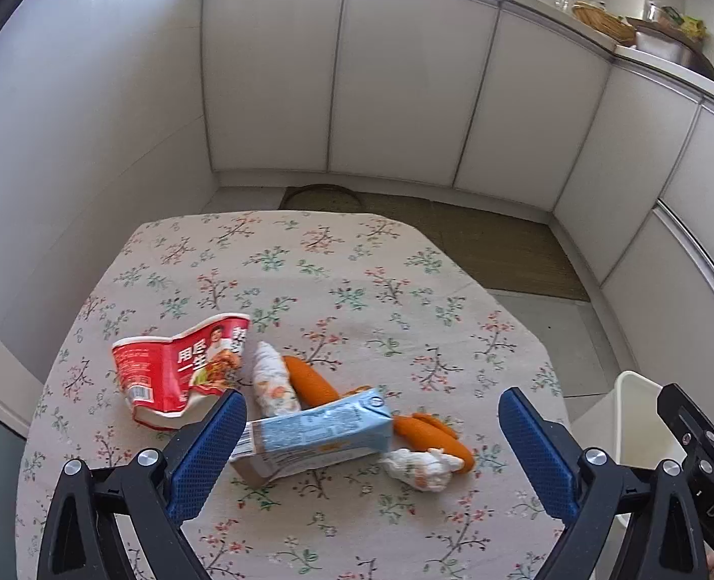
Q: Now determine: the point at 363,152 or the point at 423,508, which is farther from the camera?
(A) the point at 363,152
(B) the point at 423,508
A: (A)
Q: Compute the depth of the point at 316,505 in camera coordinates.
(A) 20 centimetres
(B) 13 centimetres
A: (A)
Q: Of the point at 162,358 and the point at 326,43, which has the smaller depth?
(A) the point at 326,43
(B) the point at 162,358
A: (B)
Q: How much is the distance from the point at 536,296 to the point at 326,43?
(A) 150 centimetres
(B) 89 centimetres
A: (B)
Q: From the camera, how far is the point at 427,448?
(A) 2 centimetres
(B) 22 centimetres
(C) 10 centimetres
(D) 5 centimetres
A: (B)
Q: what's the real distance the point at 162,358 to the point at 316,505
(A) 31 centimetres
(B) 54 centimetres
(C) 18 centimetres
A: (C)
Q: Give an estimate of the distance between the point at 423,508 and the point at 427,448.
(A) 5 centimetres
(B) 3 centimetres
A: (A)
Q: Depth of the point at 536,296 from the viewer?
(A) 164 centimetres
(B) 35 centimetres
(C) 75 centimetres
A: (C)
